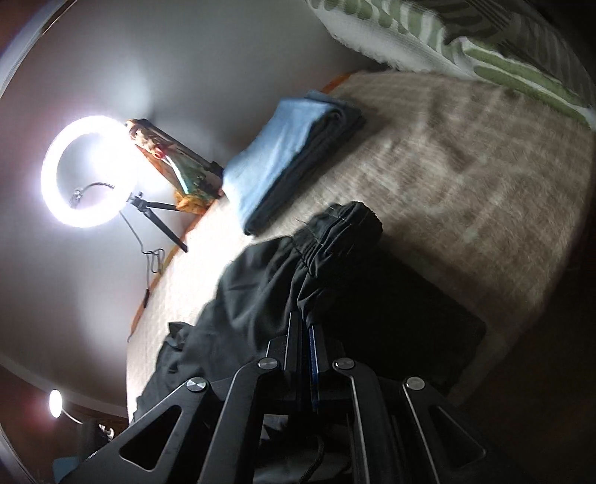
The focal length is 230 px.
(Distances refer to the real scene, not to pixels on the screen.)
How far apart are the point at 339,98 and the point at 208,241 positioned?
0.411 m

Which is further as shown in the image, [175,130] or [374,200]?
[175,130]

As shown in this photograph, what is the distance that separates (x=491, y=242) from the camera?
0.451 ft

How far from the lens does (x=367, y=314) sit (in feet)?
0.465

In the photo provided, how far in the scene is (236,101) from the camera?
0.464 m

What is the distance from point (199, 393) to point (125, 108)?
622mm

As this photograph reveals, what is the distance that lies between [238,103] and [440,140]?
1.562 ft

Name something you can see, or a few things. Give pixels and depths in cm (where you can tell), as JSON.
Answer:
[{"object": "bed", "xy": [466, 179], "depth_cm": 17.0}, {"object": "waistband", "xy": [335, 231]}]

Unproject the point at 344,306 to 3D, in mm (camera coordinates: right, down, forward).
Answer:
(29, 32, 142)

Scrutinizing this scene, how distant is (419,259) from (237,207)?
29.2 cm

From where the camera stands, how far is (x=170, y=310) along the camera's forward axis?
0.443 metres

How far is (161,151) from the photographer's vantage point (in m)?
0.382

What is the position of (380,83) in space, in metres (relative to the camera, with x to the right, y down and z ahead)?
(0.163, -0.342, 0.343)

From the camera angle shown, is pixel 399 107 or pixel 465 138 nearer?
pixel 465 138

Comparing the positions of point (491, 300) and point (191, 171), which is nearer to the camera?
point (491, 300)

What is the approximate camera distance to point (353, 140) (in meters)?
0.306

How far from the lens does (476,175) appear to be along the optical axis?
16.2cm

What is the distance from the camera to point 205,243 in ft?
1.502
